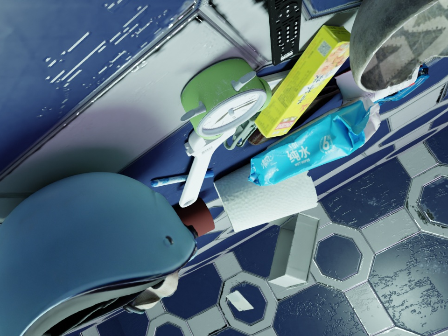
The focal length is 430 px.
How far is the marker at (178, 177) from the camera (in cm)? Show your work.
Edges: (150, 184), (214, 172)
True span across the line of sight ≈ 10.3 cm
Apparent span = √((214 - 150)² + (184 - 172)²) = 65 px
Depth = focal length · true span / apparent span = 430 · 10.3 / 65 = 68.1 cm
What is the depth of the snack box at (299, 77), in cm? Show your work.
Edges: (344, 28), (265, 137)
True span across the line of sight ≈ 15.6 cm
Apparent span = √((344 - 265)² + (137 - 28)²) = 135 px
Depth = focal length · true span / apparent span = 430 · 15.6 / 135 = 49.7 cm
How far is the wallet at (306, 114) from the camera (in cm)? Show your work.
Edges: (250, 144), (338, 88)
True span across the line of sight ≈ 15.2 cm
Apparent span = √((338 - 250)² + (144 - 88)²) = 104 px
Depth = focal length · true span / apparent span = 430 · 15.2 / 104 = 62.8 cm
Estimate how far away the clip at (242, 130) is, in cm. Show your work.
Edges: (258, 114), (226, 148)
True span across the line of sight ≈ 6.5 cm
Apparent span = √((258 - 226)² + (148 - 114)²) = 47 px
Depth = focal length · true span / apparent span = 430 · 6.5 / 47 = 59.5 cm
